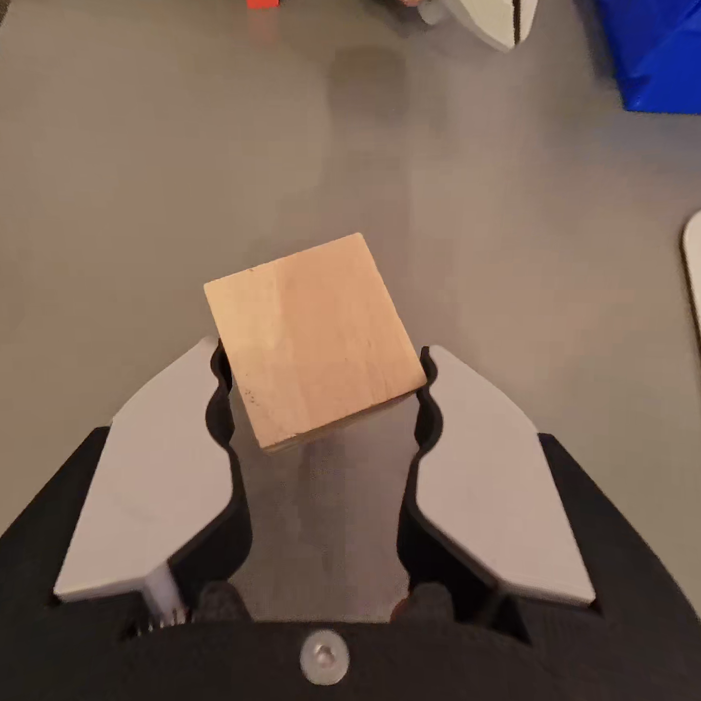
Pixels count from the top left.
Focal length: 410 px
How much distance separates the camera from the largest wooden cube at (312, 339) in inches? Number only. 4.6
what depth is the grey table at (152, 142) at
I need it in inches. Number only. 9.2
Which is further into the scene, the spot at (277, 107) or the spot at (562, 355)? spot at (277, 107)
Let me know whether the spot at (481, 336) is farther from the camera than 4 inches. yep
